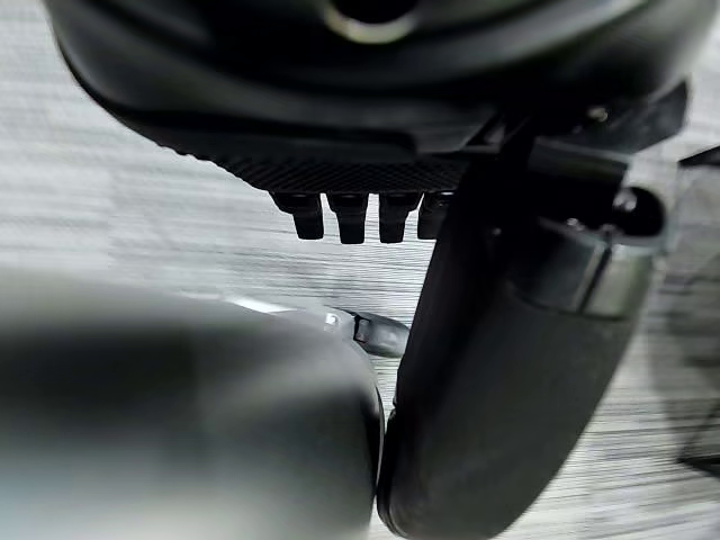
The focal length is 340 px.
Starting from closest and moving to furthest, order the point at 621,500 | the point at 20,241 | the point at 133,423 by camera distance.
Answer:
the point at 133,423
the point at 20,241
the point at 621,500

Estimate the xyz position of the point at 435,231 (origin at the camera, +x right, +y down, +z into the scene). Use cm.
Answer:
(2.3, -2.1, 13.5)

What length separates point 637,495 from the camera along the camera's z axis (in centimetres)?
71.7

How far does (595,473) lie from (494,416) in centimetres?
85.6

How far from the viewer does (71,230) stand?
0.597 meters

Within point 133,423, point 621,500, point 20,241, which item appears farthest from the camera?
point 621,500

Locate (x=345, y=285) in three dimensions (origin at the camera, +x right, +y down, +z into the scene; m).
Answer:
(-0.060, 0.001, 0.659)

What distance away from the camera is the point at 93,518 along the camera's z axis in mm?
60

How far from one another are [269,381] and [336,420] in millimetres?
20

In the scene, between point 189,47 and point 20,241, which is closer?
point 189,47

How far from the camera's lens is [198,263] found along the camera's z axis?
0.620m

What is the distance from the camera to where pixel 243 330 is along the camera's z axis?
8.9cm

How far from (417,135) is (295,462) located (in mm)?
74

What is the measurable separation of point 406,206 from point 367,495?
9.5cm

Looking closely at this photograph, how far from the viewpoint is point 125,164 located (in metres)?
0.615

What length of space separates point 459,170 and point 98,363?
3.11 inches

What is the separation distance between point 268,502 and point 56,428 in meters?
0.042

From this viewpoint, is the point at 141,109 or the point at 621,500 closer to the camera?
the point at 141,109

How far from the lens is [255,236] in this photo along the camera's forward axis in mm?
639

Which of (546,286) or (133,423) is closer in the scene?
(546,286)

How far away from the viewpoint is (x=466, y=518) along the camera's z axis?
79 mm

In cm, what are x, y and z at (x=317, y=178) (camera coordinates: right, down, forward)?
(-1.4, -2.5, 8.2)

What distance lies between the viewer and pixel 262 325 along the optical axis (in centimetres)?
9.5
